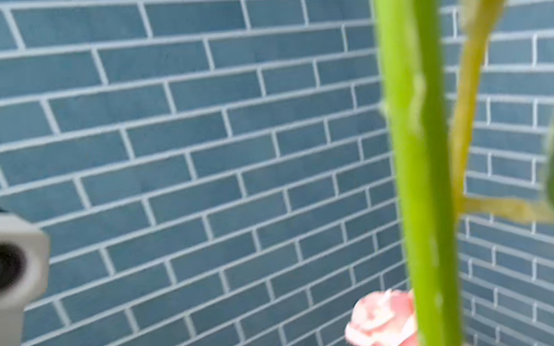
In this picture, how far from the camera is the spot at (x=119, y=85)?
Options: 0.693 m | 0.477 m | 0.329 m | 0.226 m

0.693 m

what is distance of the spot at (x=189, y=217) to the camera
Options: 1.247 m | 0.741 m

0.741 m

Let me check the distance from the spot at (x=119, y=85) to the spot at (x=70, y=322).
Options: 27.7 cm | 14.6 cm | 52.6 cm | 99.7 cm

27.7 cm

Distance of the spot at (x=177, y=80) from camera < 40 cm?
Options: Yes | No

No

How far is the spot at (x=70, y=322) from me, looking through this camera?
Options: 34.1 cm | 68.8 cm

68.8 cm

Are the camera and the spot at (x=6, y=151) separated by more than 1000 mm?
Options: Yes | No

No

